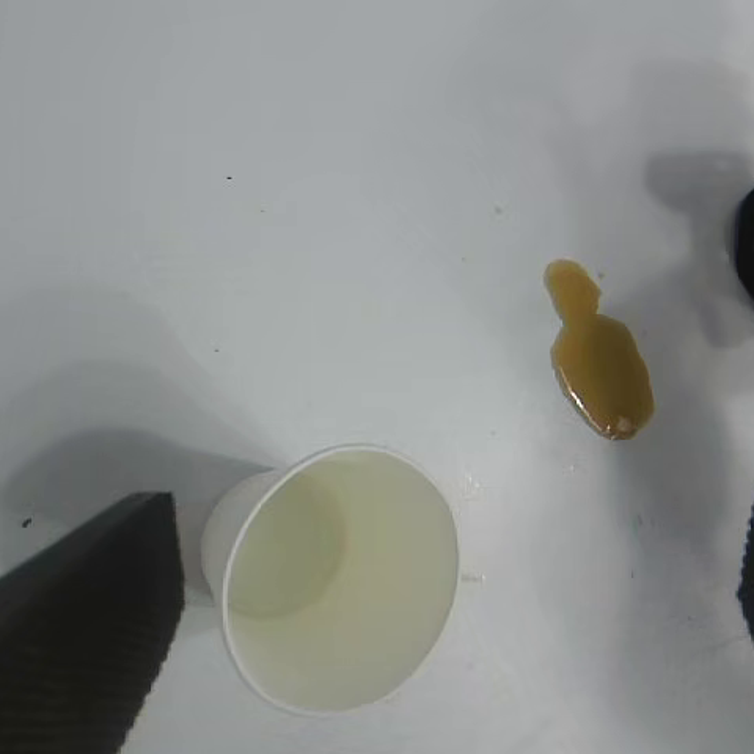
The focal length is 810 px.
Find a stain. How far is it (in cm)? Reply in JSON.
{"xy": [603, 376], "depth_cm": 37.3}
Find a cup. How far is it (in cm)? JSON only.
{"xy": [330, 553], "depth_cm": 30.6}
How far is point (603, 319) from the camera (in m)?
0.38
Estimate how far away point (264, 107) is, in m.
0.31
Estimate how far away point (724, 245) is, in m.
0.42
